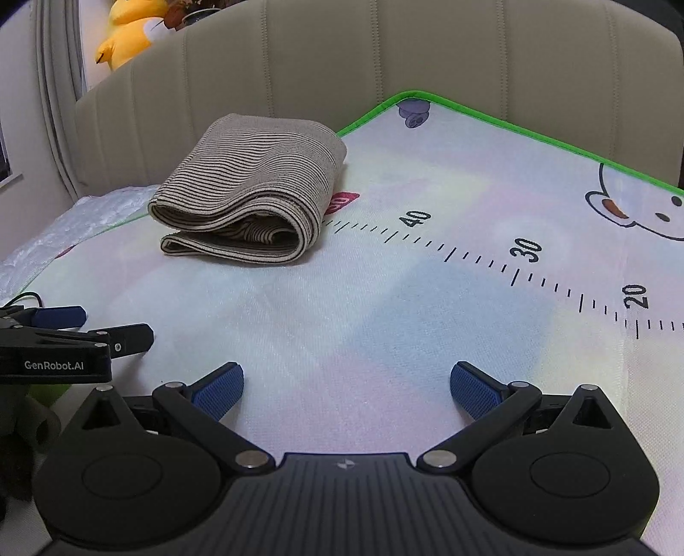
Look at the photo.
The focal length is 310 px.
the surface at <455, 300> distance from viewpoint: 6.4 inches.
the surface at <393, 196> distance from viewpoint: 11.2 inches.
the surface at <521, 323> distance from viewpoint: 5.3 inches.
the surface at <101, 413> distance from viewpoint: 2.5 inches.
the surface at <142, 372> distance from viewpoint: 6.3 inches.
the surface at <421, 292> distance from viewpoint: 6.8 inches.
